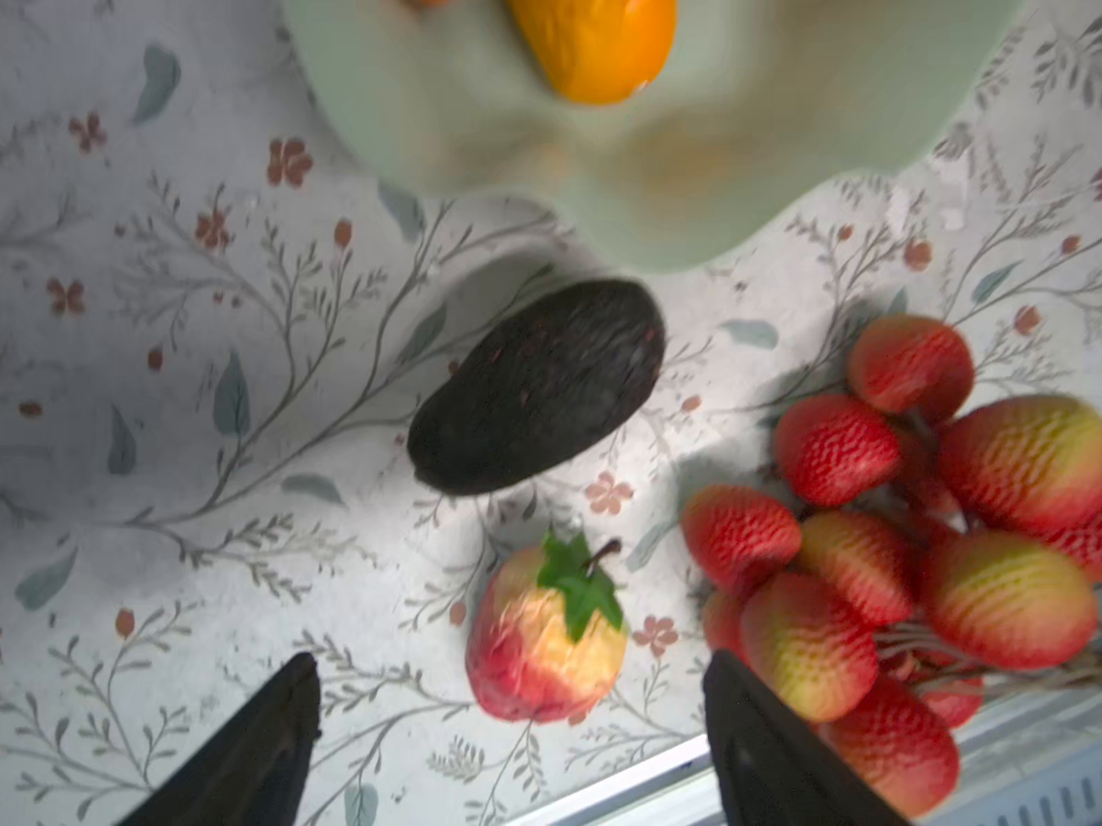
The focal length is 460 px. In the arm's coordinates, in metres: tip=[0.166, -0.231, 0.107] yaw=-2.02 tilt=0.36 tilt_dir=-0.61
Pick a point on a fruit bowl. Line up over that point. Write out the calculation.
Fruit bowl: at (796, 93)
Spot straight below the gripper: (491, 518)
Offset right in the picture ~ 0.100 m
Offset up in the picture ~ 0.141 m
Picture right, in the arm's axes = (cos(yaw), sin(yaw)) = (cos(-2.02), sin(-2.02)) = (-0.434, -0.901)
Picture up, in the arm's axes = (-sin(yaw), cos(yaw)) = (0.901, -0.434)
Move = offset right * picture right + offset up * picture up = 0.100 * (-0.434, -0.901) + 0.141 * (0.901, -0.434) = (0.084, -0.151) m
Goal = tip + move = (0.166, -0.231) + (0.084, -0.151) = (0.250, -0.382) m
Length of the move = sqrt(0.084**2 + (-0.151)**2) = 0.173 m
Already lined up (within 0.02 m)? 0.173 >= 0.02, so no
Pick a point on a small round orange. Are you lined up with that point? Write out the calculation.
Small round orange: at (599, 44)
Spot straight below the gripper: (491, 518)
Offset right in the picture ~ 0.031 m
Offset up in the picture ~ 0.145 m
Picture right, in the arm's axes = (cos(yaw), sin(yaw)) = (cos(-2.02), sin(-2.02)) = (-0.434, -0.901)
Picture up, in the arm's axes = (-sin(yaw), cos(yaw)) = (0.901, -0.434)
Move = offset right * picture right + offset up * picture up = 0.031 * (-0.434, -0.901) + 0.145 * (0.901, -0.434) = (0.117, -0.091) m
Goal = tip + move = (0.166, -0.231) + (0.117, -0.091) = (0.283, -0.322) m
Length of the move = sqrt(0.117**2 + (-0.091)**2) = 0.148 m
Lined up (within 0.02 m)? 0.148 >= 0.02, so no
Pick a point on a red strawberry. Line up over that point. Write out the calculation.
Red strawberry: at (833, 442)
Spot straight below the gripper: (491, 518)
Offset right in the picture ~ 0.121 m
Offset up in the picture ~ 0.033 m
Picture right, in the arm's axes = (cos(yaw), sin(yaw)) = (cos(-2.02), sin(-2.02)) = (-0.434, -0.901)
Picture up, in the arm's axes = (-sin(yaw), cos(yaw)) = (0.901, -0.434)
Move = offset right * picture right + offset up * picture up = 0.121 * (-0.434, -0.901) + 0.033 * (0.901, -0.434) = (-0.023, -0.123) m
Goal = tip + move = (0.166, -0.231) + (-0.023, -0.123) = (0.143, -0.354) m
Length of the move = sqrt((-0.023)**2 + (-0.123)**2) = 0.125 m
Already lined up (within 0.02 m)? 0.125 >= 0.02, so no
